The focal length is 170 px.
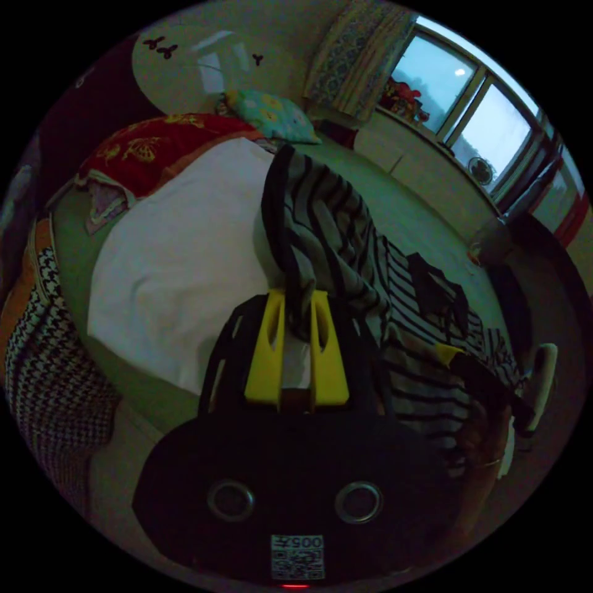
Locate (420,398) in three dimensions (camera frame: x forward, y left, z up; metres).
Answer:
(0.303, -0.274, -0.217)

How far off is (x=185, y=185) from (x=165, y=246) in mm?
117

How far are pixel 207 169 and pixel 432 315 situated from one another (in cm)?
64.6

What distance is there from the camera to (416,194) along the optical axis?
1.306 m

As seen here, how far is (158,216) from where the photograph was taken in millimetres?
178

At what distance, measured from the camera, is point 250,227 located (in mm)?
232

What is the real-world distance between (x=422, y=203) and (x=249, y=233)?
1707 millimetres

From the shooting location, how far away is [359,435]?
0.046m

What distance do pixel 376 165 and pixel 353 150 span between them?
0.284 m

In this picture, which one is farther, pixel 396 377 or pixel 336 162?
pixel 336 162

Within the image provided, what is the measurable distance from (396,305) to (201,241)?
416 mm

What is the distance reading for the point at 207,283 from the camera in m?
0.194

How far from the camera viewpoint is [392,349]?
1.049 feet

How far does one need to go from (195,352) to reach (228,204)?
210 mm

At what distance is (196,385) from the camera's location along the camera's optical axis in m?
0.170

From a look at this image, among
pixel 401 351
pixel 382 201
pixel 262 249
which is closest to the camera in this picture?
pixel 262 249

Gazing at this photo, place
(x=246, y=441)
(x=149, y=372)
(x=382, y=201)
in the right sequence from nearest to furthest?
(x=246, y=441)
(x=149, y=372)
(x=382, y=201)

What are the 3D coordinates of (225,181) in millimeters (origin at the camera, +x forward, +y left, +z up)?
(230, 123, 200)

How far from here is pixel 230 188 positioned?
0.231 metres

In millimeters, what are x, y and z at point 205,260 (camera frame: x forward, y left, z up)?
(197, 119, 53)

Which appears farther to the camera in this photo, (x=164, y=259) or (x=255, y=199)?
(x=255, y=199)

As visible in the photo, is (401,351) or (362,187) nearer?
(401,351)

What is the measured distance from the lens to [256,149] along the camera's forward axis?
28.6cm
